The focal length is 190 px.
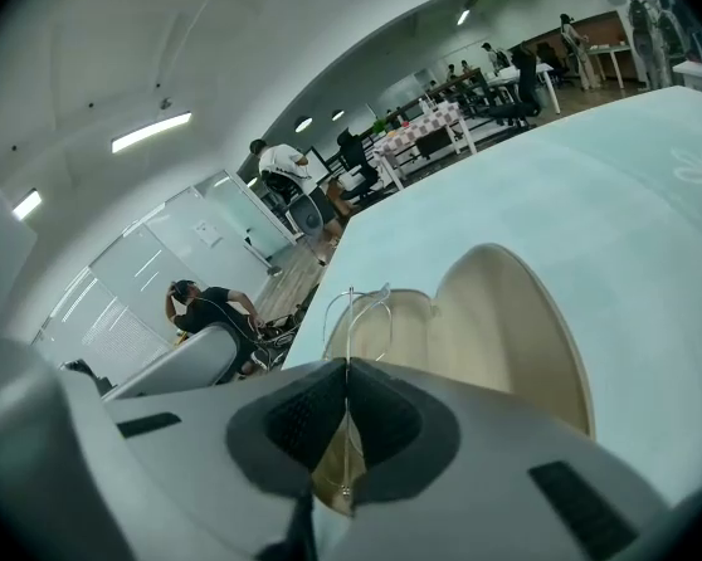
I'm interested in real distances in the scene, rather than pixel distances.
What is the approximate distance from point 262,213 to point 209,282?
5.978ft

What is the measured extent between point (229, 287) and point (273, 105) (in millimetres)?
3066

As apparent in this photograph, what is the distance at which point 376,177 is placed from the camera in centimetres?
219.1

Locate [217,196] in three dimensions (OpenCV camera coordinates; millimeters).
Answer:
(-2518, -1539, 2909)

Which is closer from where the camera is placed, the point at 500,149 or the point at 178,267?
the point at 500,149

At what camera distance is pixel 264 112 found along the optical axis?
2.282 m

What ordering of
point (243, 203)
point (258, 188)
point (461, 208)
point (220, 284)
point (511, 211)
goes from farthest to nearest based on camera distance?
1. point (258, 188)
2. point (243, 203)
3. point (220, 284)
4. point (461, 208)
5. point (511, 211)

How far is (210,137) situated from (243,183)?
1.215 m

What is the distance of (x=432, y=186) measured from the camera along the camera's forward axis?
345 millimetres

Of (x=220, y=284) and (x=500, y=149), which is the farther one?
(x=220, y=284)

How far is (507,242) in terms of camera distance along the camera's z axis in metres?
0.158

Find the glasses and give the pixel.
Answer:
[369,315]

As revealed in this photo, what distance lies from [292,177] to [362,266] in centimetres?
171.3

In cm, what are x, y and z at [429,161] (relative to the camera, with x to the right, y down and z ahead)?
(117.6, -174.6, 238.9)

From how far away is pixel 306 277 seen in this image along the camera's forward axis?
2.379 metres

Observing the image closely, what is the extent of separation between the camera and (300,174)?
1.652 meters

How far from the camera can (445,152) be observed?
2.251 metres

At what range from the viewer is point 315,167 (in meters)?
2.113
